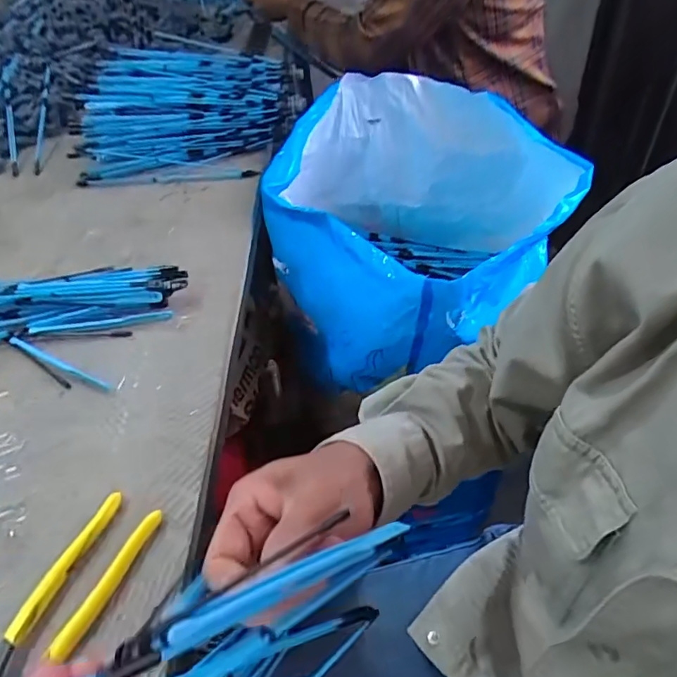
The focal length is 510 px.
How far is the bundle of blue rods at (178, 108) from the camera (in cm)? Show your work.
Edges: (83, 105), (305, 105)
Physical size ~ 33.3 cm
Apparent size = 305 - 83 = 222 px
Depth = focal length * physical size / apparent size = 510 * 33.3 / 222 = 76.5 cm
